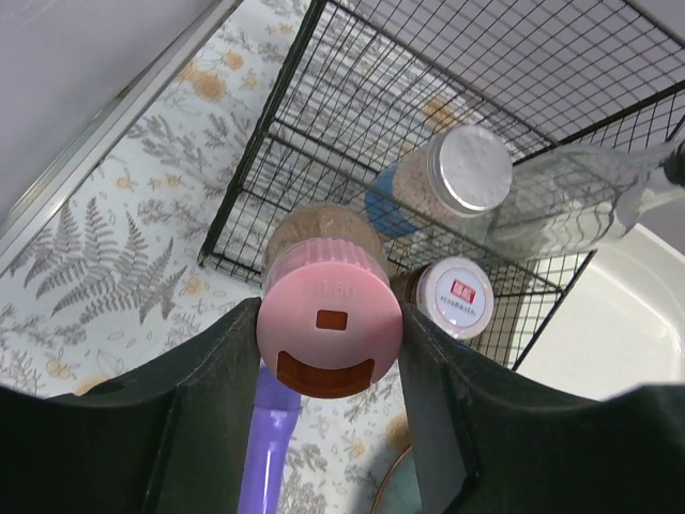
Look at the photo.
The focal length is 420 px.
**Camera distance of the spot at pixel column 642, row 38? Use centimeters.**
28 centimeters.

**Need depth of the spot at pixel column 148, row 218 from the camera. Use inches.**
15 inches.

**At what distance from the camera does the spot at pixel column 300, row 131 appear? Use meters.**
0.42 meters.

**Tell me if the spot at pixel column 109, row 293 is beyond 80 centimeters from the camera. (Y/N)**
N.

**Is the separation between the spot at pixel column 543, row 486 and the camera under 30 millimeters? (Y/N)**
N.

